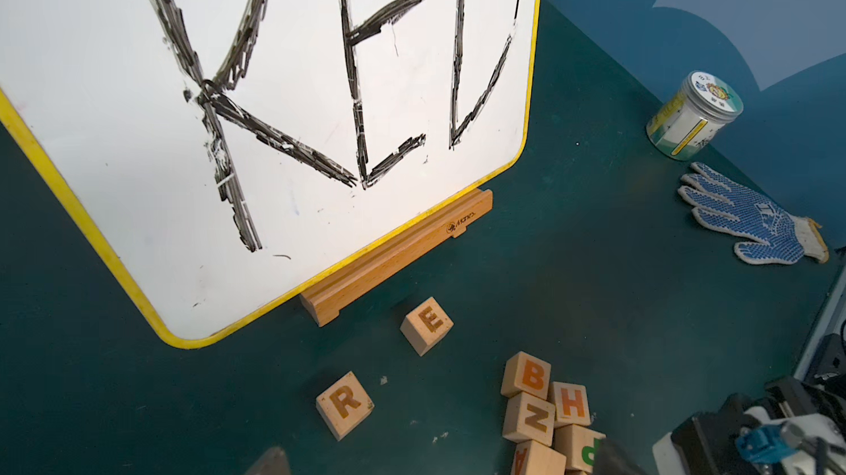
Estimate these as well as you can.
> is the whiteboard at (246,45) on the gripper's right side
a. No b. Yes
a.
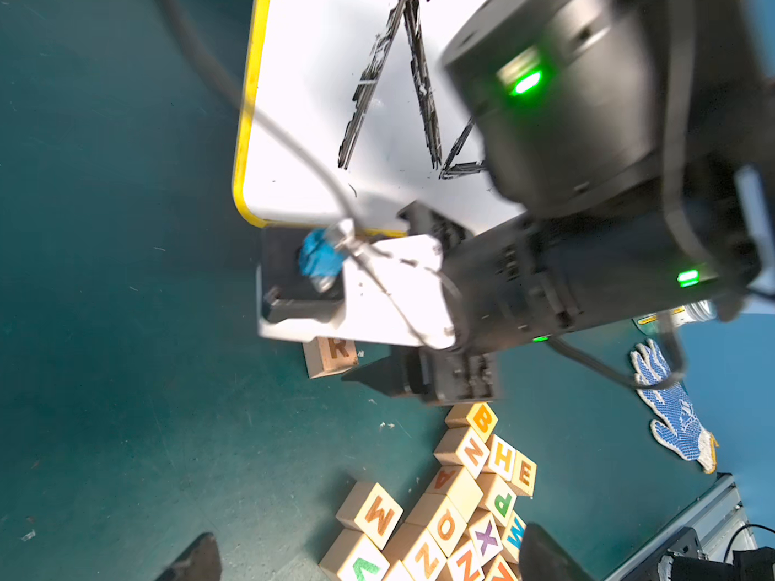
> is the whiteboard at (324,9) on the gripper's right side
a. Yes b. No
b.
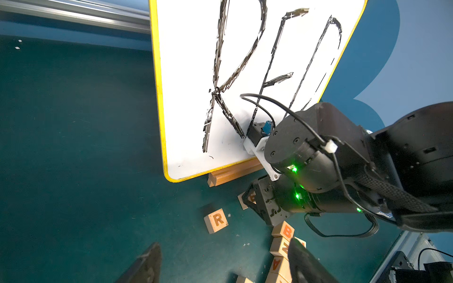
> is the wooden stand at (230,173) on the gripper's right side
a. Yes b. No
a.
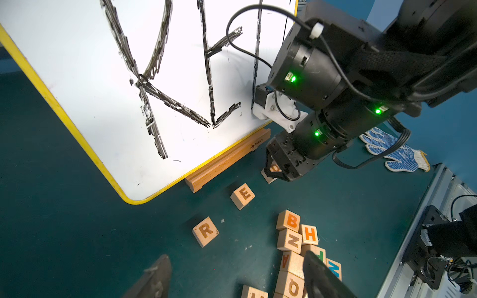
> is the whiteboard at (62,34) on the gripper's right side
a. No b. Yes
a.
